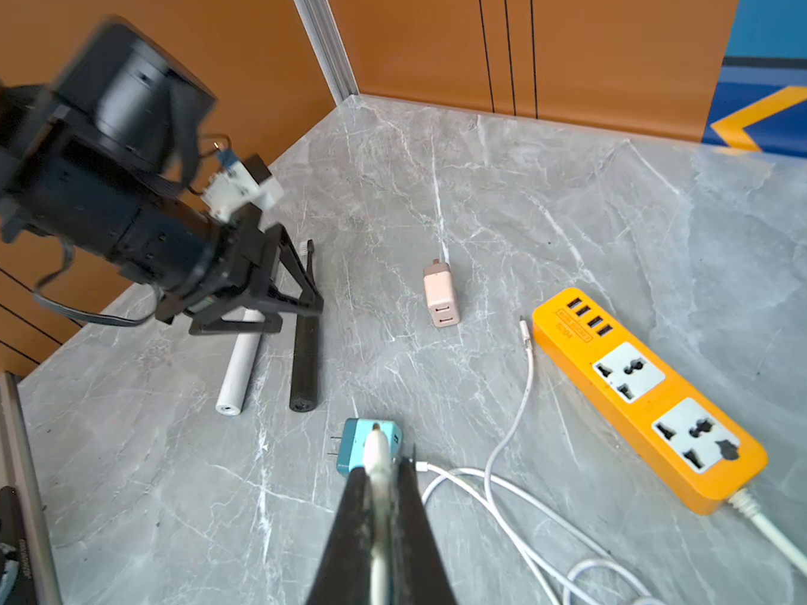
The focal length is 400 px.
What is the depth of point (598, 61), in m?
0.487
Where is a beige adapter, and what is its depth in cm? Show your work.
Position in the image: (439, 277)
Endpoints: (433, 262), (446, 326)
Size in pixels = sqrt((446 - 433)**2 + (326 - 262)**2) = 65 px
Physical size ~ 6.0 cm
Distance from the camera = focal length * physical size / size in pixels = 400 * 6.0 / 65 = 36.9 cm
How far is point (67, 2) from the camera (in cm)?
51.0
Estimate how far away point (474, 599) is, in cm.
26.3
